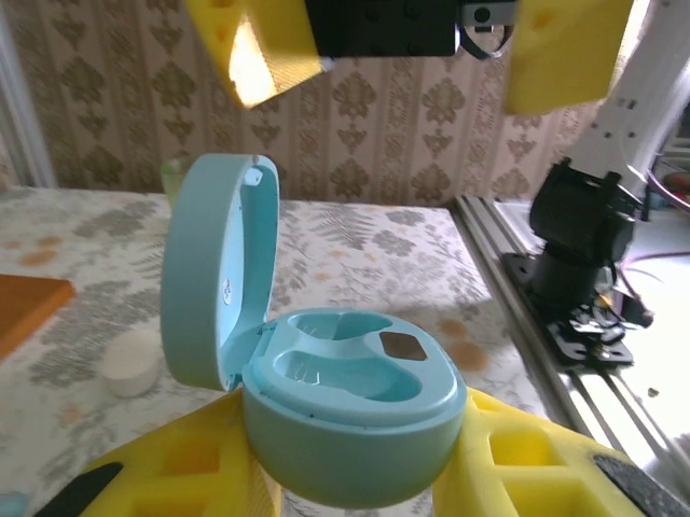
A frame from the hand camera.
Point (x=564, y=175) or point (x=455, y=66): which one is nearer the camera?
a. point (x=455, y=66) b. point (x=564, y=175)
b
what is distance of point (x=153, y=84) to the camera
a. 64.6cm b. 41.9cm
a
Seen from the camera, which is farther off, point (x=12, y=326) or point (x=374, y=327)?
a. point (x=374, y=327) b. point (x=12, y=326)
b
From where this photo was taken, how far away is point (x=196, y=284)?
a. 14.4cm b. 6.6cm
b
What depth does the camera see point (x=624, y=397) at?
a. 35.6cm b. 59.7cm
a
